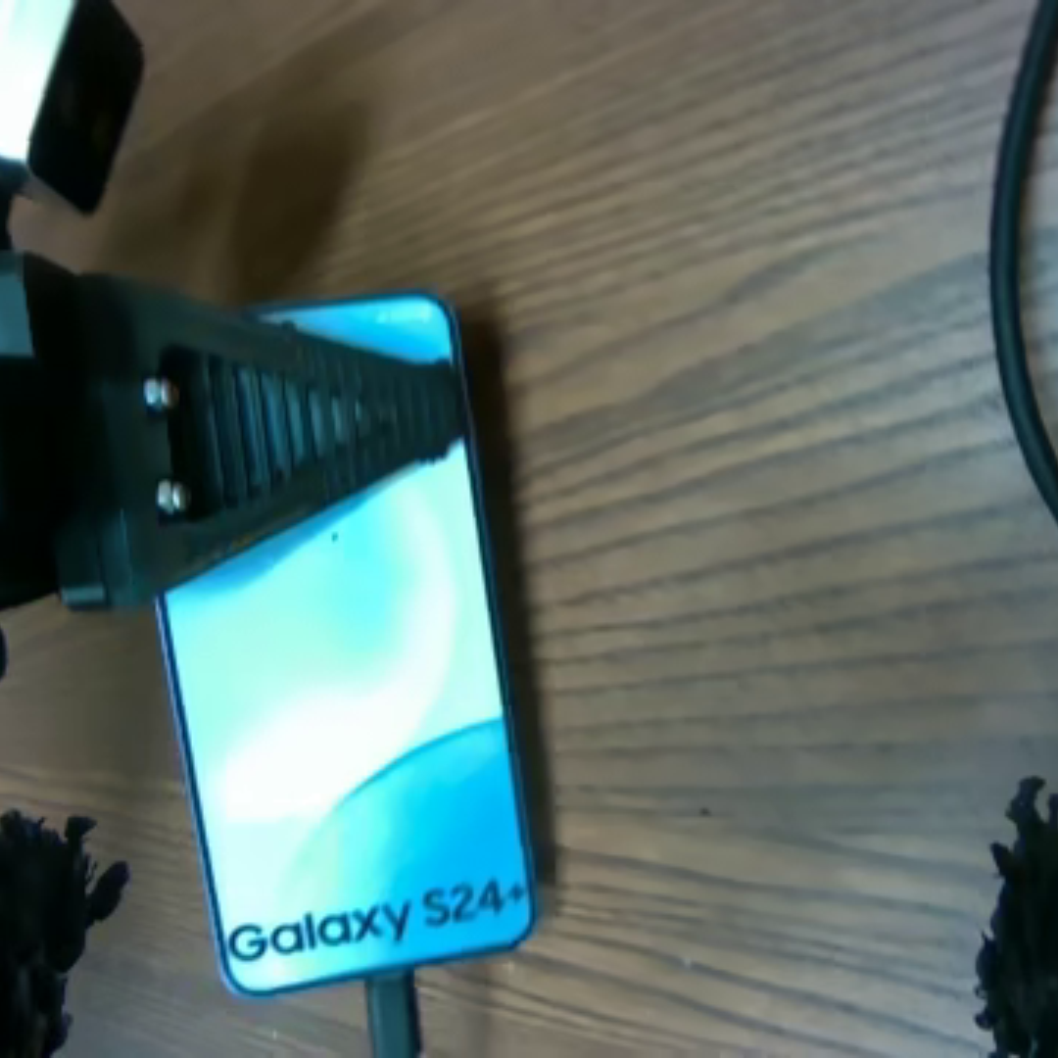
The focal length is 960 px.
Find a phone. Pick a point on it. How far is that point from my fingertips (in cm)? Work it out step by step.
Where the fingertips would meet: at (544, 875), depth ≈ 9.5 cm
Phone: at (330, 636), depth ≈ 22.5 cm
Forward = object depth - fingertip depth = 22.5 - 9.5 = 13.0 cm
Right of the fingertips ≈ -5.1 cm
Down from the fingertips ≈ -0.9 cm
Distance = sqrt(forward^2 + right^2 + down^2) = sqrt(13.0^2 + (-5.1)^2 + (-0.9)^2) = 14.0 cm
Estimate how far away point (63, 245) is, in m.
0.345
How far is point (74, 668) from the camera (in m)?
0.363
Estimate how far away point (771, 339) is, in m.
0.198
